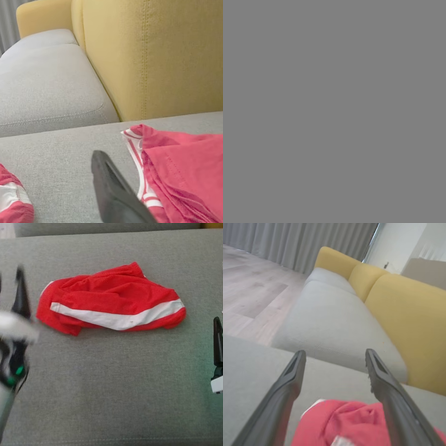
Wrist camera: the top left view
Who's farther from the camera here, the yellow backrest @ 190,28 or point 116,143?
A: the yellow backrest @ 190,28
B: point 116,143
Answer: A
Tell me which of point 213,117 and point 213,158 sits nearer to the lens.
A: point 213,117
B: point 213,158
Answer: B
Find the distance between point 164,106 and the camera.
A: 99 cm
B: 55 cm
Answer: B
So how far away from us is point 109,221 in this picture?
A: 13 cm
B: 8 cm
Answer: B
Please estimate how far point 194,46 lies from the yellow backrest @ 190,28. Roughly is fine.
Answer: 3 cm
